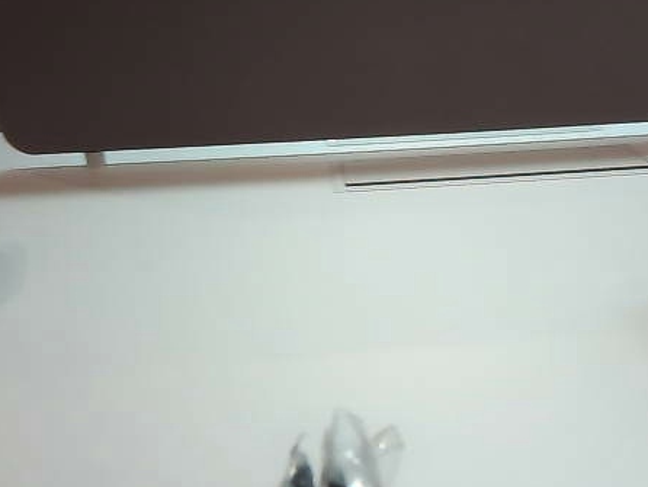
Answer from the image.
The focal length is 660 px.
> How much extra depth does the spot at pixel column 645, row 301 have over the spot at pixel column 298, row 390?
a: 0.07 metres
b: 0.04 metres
a
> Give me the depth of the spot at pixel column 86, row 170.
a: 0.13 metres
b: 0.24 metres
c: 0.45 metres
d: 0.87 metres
d
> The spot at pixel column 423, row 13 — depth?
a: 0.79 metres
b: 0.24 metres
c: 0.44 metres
a
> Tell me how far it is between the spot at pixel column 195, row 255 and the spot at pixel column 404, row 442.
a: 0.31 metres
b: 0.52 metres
a
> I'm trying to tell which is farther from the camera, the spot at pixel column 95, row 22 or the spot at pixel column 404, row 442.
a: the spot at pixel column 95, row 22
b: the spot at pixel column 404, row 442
a
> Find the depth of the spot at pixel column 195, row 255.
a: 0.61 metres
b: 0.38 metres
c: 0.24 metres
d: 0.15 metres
a
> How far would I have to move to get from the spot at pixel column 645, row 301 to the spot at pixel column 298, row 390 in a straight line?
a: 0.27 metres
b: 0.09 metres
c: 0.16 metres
a
